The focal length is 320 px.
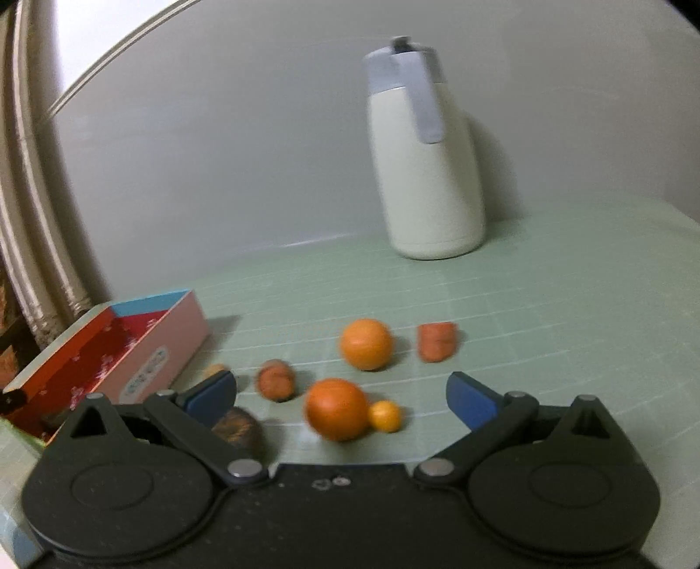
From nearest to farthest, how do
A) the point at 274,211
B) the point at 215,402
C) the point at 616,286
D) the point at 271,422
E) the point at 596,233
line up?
the point at 215,402, the point at 271,422, the point at 616,286, the point at 596,233, the point at 274,211

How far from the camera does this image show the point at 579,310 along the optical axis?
0.22 meters

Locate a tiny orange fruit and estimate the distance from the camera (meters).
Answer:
(385, 416), 0.176 meters

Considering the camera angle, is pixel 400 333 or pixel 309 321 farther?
pixel 309 321

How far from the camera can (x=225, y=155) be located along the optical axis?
19.41 inches

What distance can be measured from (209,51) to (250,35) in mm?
81

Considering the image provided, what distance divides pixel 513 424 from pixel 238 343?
0.30 meters

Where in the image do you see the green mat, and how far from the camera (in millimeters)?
(547, 307), 243 millimeters

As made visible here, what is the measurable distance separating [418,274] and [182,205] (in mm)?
455

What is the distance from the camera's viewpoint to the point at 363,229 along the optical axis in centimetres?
51.6

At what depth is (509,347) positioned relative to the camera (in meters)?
0.22

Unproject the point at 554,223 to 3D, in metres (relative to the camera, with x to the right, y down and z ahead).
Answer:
(0.315, -0.110, 0.400)

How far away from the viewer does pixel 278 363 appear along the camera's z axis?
0.744 ft

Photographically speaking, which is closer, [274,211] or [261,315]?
[261,315]

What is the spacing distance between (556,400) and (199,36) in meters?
0.69

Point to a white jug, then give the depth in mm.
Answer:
(431, 175), 332 mm

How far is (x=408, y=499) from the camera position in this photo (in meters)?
0.05

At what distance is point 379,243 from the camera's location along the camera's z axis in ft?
1.60

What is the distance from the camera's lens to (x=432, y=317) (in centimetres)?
28.0

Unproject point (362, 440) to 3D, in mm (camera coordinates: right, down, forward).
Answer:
(12, 85, 182)

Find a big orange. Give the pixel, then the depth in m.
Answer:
(336, 409), 0.173 m
